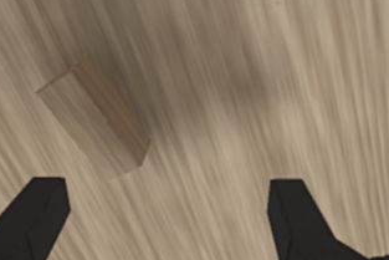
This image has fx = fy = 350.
Gripper pointing at the block at (x=97, y=118) with under 1 inch of offset from its axis? Format: JSON
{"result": false}
what depth is the block at (x=97, y=118) at
(Unit: inches) Format: JSON
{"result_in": 6.5}
